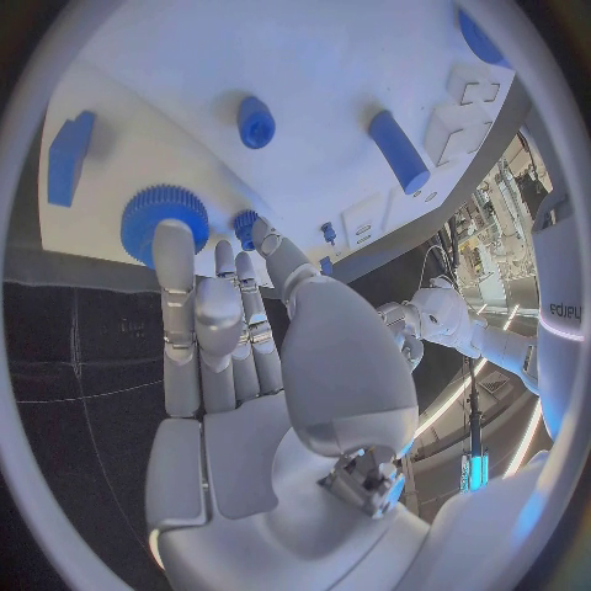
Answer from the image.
> Order pixel (255, 184) and the blue toothed gear @ (158, 213) by distance to the camera: which is closest?
The blue toothed gear @ (158, 213).
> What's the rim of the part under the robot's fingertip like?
It has a ring of fine, evenly spaced teeth all the way around.
> The point @ (256, 121) — depth in mm?
42 millimeters.
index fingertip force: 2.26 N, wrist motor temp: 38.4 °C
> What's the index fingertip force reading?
2.26 N
> Is the short cylinder @ (399, 150) in excess of 40 millimeters from the lens? Reply YES or NO.
YES.
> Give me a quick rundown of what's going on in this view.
A grey and white robot hand is reaching over a white surface holding several blue parts, with its fingers at two of the toothed ones. Another robot arm is visible on the right, with a brightly lit indoor space behind it. The wide-angle lens leaves dark, curved edges around the picture.
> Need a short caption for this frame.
Robot hand reaching for blue parts
